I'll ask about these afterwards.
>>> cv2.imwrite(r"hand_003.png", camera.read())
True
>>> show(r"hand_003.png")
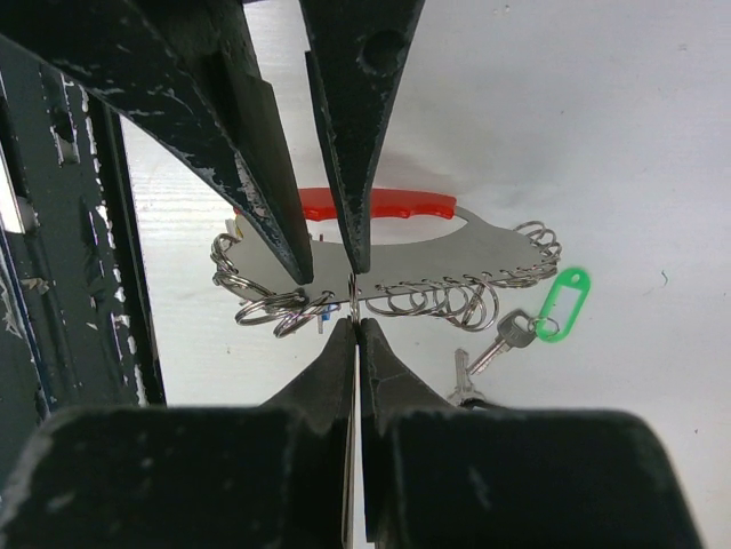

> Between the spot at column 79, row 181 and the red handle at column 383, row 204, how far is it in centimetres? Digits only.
16.0
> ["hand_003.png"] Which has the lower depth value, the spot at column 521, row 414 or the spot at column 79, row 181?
spot at column 521, row 414
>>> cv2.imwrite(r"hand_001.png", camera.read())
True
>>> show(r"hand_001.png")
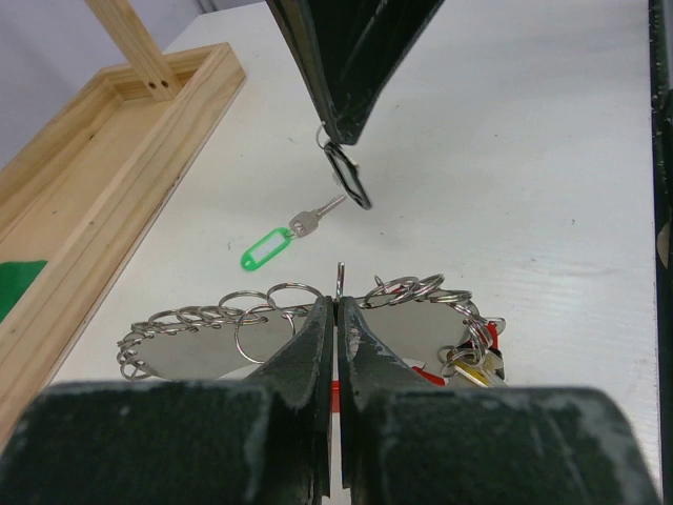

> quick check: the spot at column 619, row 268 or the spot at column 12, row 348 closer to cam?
spot at column 619, row 268
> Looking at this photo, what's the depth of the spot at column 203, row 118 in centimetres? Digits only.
46.8
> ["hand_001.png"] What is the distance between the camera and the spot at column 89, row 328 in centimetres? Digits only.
34.8
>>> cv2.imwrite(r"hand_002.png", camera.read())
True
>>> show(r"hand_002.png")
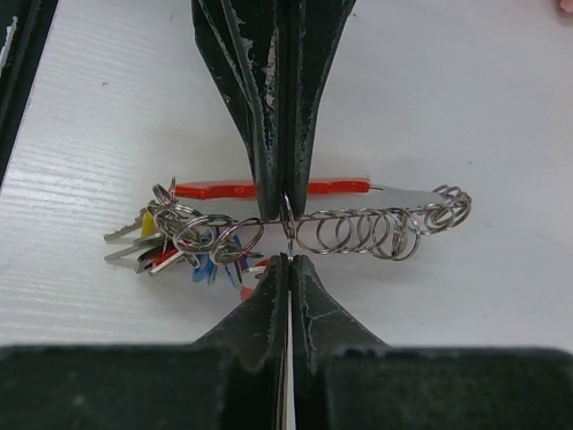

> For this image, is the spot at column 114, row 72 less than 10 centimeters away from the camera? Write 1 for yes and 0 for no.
0
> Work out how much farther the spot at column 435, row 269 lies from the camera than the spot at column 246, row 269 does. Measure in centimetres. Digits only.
3.8
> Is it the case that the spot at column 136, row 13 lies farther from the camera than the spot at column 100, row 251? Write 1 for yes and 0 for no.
1
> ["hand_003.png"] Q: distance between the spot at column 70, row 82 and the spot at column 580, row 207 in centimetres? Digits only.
27.0
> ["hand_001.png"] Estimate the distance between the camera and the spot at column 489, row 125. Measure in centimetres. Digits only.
34.5
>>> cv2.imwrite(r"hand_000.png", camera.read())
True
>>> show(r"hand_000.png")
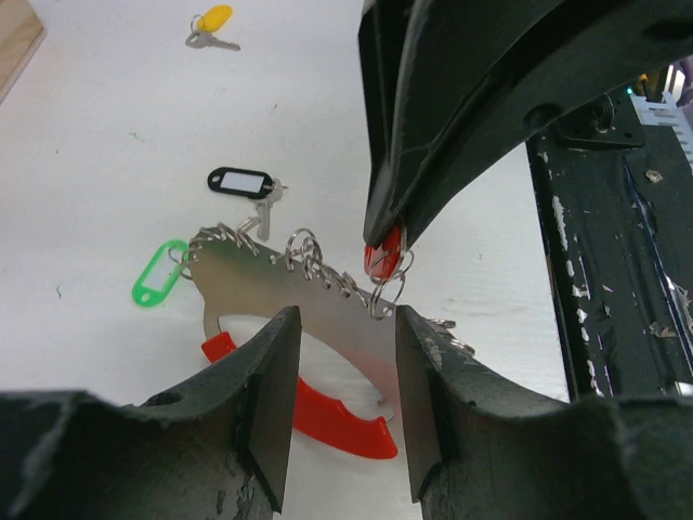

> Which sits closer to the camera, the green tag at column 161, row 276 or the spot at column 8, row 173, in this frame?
green tag at column 161, row 276
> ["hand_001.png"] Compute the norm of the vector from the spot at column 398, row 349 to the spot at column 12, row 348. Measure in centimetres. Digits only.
30.1
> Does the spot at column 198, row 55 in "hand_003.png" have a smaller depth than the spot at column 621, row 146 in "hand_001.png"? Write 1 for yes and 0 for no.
1
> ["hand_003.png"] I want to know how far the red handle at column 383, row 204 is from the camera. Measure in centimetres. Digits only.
23.4
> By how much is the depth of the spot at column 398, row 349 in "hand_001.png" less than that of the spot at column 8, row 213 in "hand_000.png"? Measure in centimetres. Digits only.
12.0
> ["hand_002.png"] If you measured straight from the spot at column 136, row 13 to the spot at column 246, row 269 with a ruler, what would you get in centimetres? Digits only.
15.8
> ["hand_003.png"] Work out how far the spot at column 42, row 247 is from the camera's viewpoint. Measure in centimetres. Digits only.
24.5
